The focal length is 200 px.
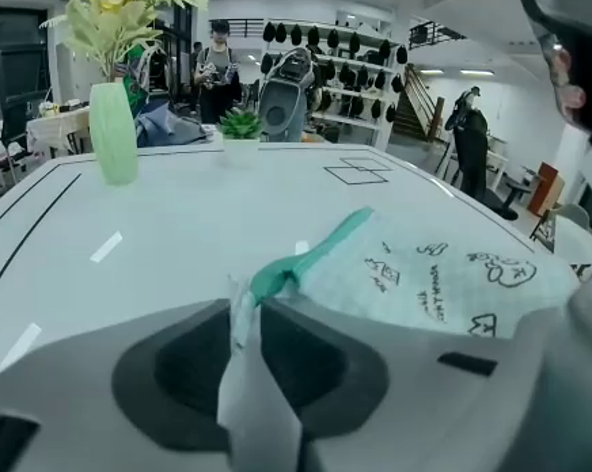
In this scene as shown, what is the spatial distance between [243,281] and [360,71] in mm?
3258

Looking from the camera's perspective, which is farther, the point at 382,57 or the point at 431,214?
the point at 382,57

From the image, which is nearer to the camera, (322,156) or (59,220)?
(59,220)

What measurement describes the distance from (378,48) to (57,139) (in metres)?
4.164

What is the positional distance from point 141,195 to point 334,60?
3.110m

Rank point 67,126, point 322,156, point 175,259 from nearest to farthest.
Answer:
point 175,259 < point 322,156 < point 67,126

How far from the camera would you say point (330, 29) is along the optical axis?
188.9cm

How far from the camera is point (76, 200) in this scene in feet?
0.493

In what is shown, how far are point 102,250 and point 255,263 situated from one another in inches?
5.17

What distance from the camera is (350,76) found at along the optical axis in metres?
2.339

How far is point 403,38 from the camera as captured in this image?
7.216ft

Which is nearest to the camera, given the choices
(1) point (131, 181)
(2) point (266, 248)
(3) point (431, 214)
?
(2) point (266, 248)

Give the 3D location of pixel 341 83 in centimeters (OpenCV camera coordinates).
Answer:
(73.3, -203.9, 238.9)

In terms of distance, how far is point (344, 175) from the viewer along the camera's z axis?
34.2 cm

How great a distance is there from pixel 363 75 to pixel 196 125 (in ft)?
8.794

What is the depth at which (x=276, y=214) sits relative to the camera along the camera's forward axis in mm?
218

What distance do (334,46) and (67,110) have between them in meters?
3.482

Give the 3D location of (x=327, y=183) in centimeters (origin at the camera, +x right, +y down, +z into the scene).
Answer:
(4.9, -7.7, 30.5)

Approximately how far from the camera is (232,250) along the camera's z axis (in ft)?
0.540

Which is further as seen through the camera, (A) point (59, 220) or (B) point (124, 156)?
(B) point (124, 156)

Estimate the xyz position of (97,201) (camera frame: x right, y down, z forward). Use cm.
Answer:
(-22.2, -3.1, 16.0)

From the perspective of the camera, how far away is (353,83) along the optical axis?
2400mm

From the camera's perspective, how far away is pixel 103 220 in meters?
0.146
